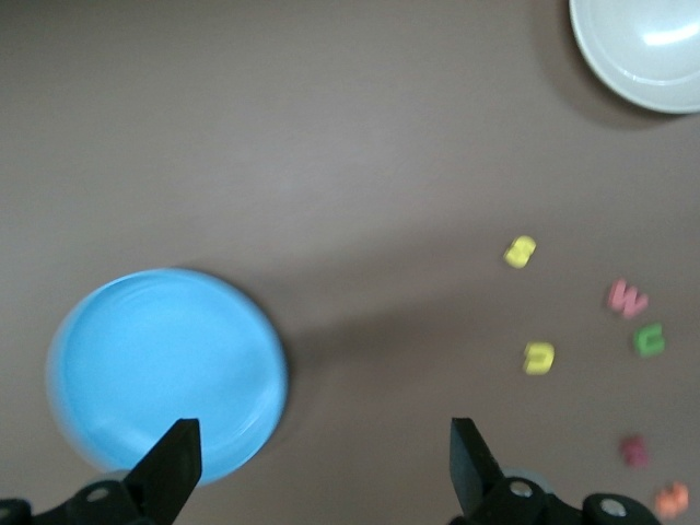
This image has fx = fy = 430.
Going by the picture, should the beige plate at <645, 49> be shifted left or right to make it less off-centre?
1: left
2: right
1: left
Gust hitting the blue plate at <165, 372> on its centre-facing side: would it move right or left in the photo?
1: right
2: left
2: left
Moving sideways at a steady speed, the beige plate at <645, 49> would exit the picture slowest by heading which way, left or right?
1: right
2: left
2: left
